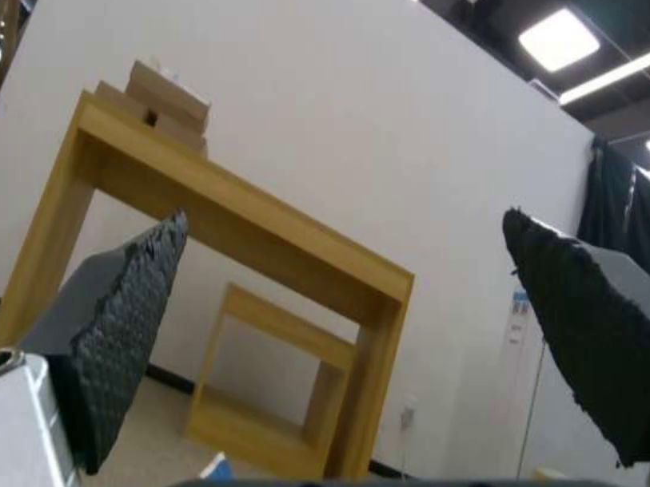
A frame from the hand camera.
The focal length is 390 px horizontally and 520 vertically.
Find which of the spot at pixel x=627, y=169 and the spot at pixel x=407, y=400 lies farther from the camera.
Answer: The spot at pixel x=627, y=169
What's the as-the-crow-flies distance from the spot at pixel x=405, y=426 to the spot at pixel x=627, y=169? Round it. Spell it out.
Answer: Two hundred sixteen centimetres
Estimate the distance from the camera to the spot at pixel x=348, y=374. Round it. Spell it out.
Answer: One hundred seventy-one centimetres
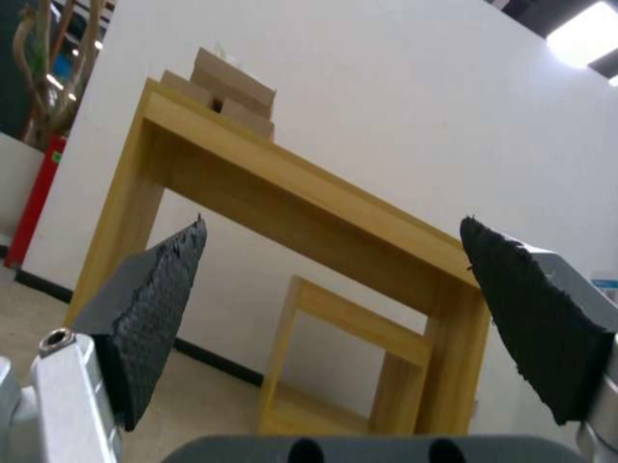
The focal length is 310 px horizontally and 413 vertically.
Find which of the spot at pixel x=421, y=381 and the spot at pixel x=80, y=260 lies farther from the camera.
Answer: The spot at pixel x=80, y=260
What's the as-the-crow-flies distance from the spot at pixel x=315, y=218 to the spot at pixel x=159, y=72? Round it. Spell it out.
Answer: One hundred five centimetres
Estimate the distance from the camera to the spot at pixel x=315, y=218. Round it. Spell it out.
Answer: One hundred forty centimetres
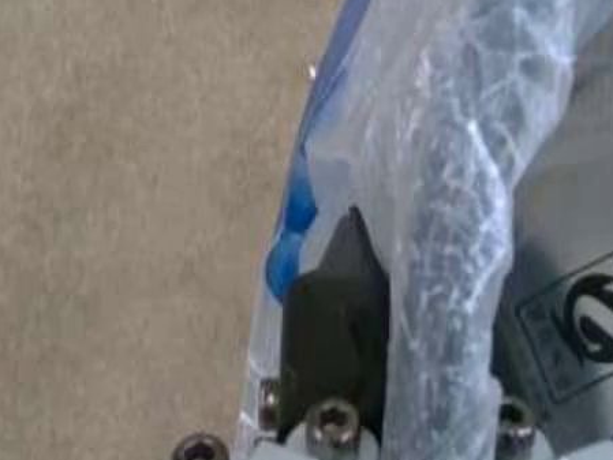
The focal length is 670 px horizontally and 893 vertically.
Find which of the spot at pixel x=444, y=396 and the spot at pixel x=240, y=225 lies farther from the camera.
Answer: The spot at pixel x=240, y=225
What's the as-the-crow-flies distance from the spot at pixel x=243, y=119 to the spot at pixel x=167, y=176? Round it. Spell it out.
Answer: Seven centimetres
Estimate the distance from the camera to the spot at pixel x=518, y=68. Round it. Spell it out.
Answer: Ten centimetres
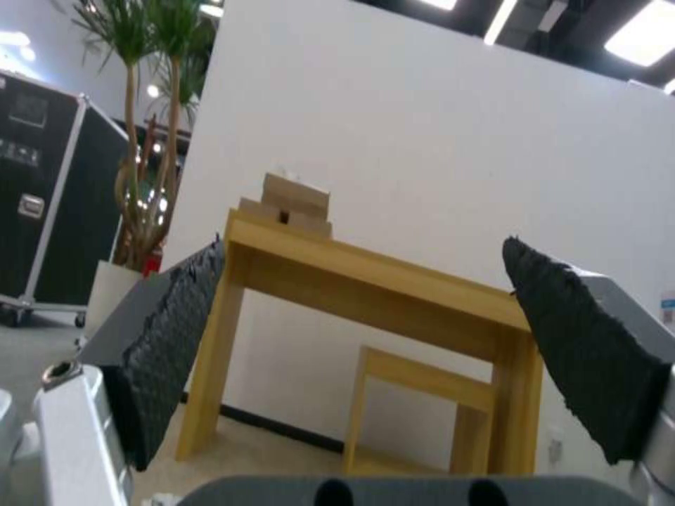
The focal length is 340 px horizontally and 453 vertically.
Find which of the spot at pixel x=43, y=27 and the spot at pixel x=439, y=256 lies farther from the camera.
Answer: The spot at pixel x=43, y=27
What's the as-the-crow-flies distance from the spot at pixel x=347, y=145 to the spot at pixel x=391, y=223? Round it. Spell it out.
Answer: Forty-six centimetres
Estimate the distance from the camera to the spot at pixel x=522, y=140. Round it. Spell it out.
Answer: Two hundred eighteen centimetres
